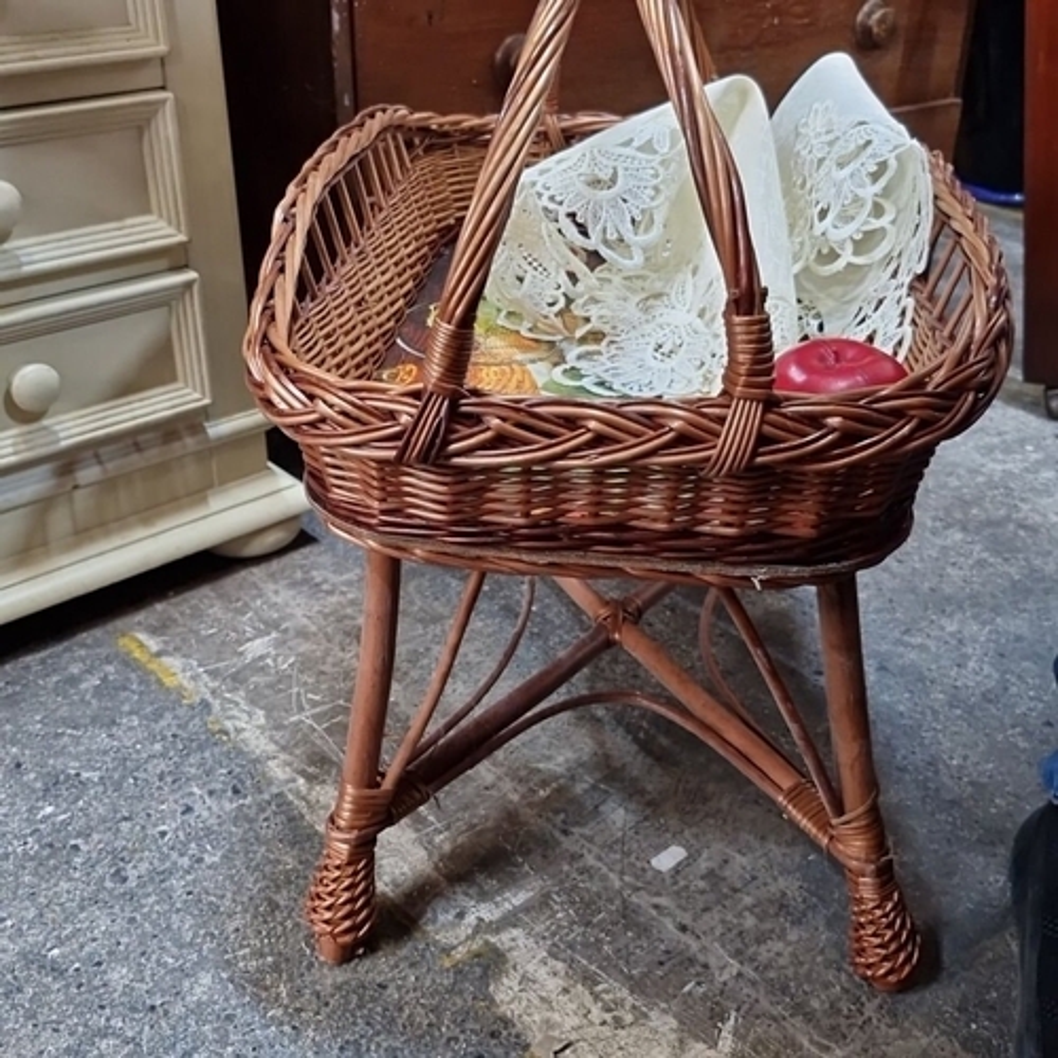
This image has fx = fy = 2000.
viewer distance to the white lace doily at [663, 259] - 1244 mm
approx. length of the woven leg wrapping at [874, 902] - 105 mm
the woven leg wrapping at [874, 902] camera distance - 1159 mm
